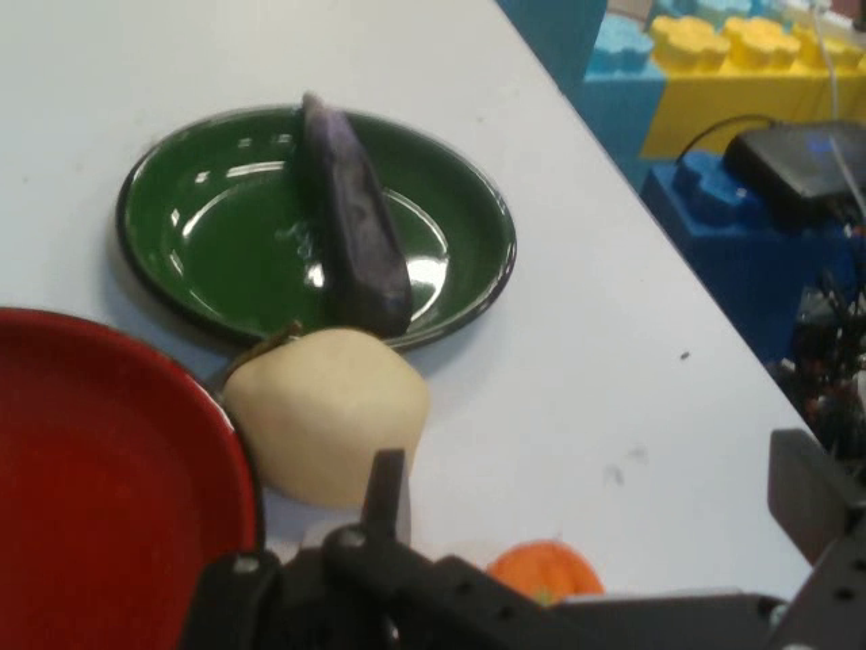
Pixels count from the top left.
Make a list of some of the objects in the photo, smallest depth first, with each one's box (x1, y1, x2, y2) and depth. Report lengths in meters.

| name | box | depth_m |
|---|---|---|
| orange carrot | [487, 542, 603, 605] | 0.306 |
| beige round vegetable | [223, 329, 429, 506] | 0.329 |
| red plate | [0, 309, 260, 650] | 0.347 |
| purple eggplant | [303, 93, 413, 339] | 0.422 |
| green bowl | [116, 106, 516, 349] | 0.490 |
| black electronic device | [724, 121, 866, 228] | 1.020 |
| blue toy block | [641, 152, 854, 363] | 1.090 |
| blue toy block | [566, 15, 666, 158] | 1.311 |
| yellow toy block | [641, 16, 821, 158] | 1.392 |

